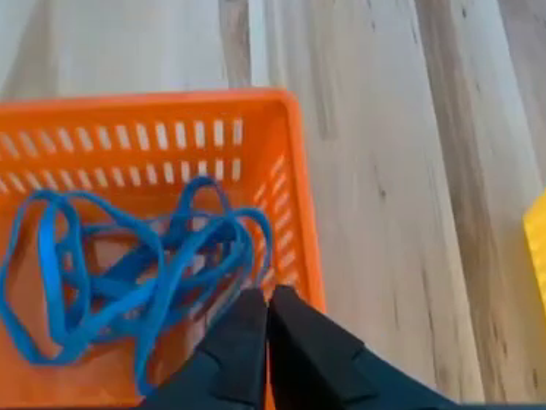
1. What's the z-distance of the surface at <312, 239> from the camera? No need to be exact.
15 cm.
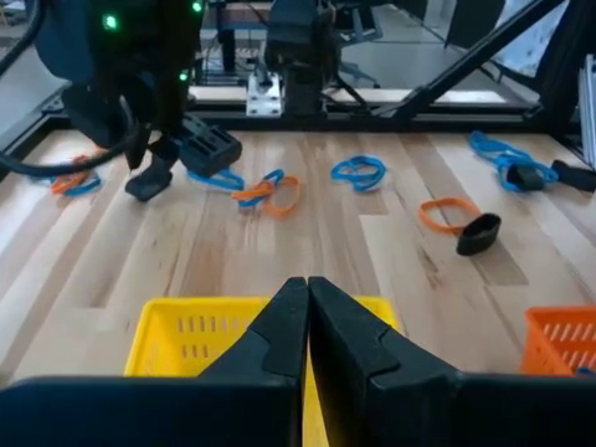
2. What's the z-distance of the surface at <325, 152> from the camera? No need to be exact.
53 cm.
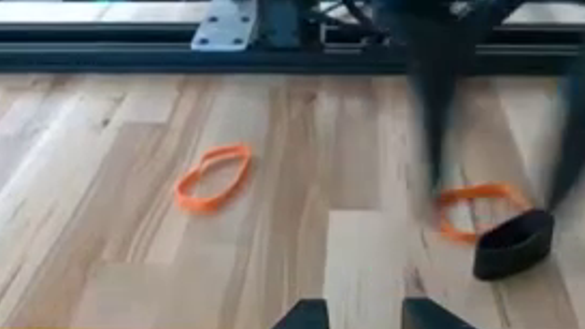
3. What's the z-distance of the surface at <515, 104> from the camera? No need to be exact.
56 cm.
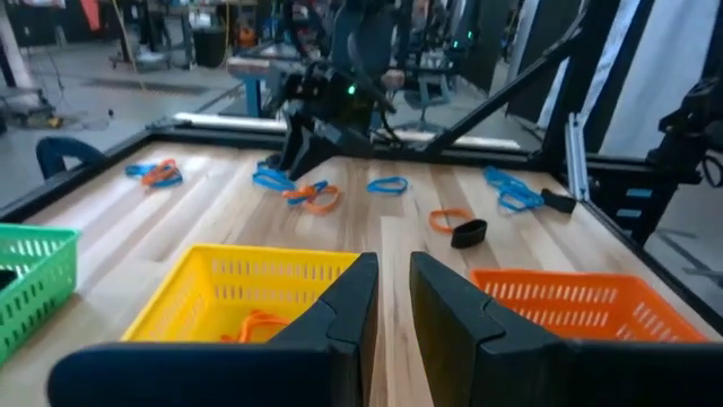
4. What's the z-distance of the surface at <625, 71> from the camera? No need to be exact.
240 cm.
